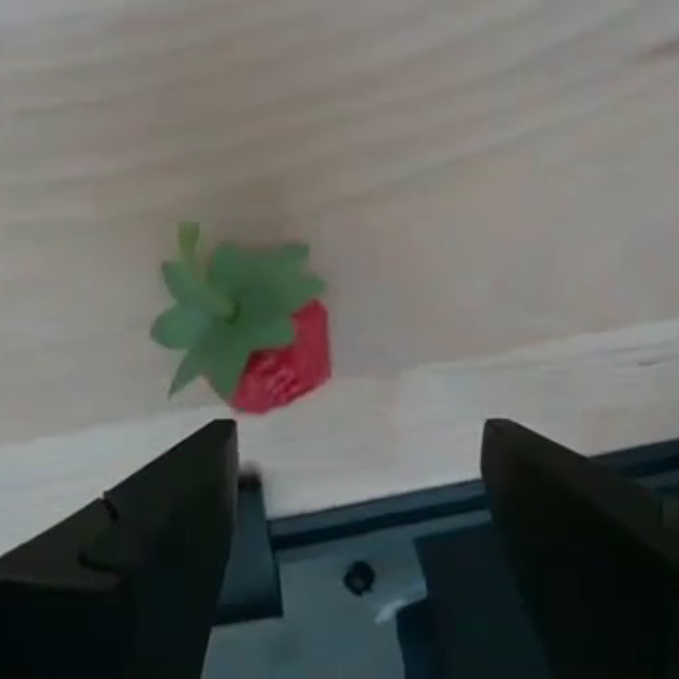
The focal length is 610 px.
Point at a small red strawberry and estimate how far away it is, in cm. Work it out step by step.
Location: (244, 321)
Edges: (170, 309), (327, 338)
Span in the image = √((327 − 170)² + (338 − 309)²) = 160 px
Actual span ≈ 3.5 cm
Depth = focal length × actual span ÷ span in the image = 610 × 3.5 ÷ 160 = 13.3 cm
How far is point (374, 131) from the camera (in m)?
0.134
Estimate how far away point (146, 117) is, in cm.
12.8
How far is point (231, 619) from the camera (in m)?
0.196
